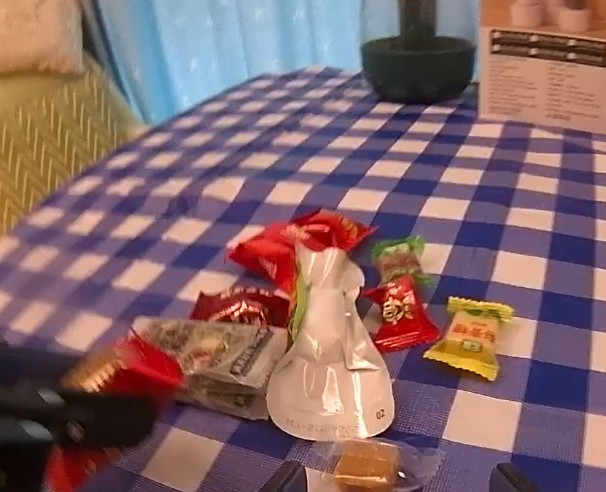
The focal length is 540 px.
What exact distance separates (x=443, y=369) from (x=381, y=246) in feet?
0.316

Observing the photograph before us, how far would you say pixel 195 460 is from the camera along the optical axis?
8.19 inches

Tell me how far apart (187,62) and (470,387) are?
121.4 cm

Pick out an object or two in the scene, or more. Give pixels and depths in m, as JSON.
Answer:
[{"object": "red packet", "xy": [129, 372], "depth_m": 0.175}, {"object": "brown cube", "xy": [367, 468], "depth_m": 0.179}]

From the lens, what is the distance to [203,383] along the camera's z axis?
8.91 inches

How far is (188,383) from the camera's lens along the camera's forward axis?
0.227 m

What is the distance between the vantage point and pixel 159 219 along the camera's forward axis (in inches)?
15.86

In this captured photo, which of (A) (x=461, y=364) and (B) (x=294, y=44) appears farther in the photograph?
(B) (x=294, y=44)

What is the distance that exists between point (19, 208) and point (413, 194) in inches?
39.51

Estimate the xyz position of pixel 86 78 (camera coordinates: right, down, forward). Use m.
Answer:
(-0.545, -0.430, 1.248)

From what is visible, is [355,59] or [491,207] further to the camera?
[355,59]

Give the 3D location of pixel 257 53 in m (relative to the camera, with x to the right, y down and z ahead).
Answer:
(-0.103, -0.398, 1.081)

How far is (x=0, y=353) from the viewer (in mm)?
170

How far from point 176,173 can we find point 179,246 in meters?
0.131

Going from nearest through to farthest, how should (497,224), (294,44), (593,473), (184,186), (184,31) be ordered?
(593,473)
(497,224)
(184,186)
(294,44)
(184,31)

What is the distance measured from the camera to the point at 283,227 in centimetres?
31.5

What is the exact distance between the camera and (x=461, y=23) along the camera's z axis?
53.7 centimetres

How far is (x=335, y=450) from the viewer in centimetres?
19.1
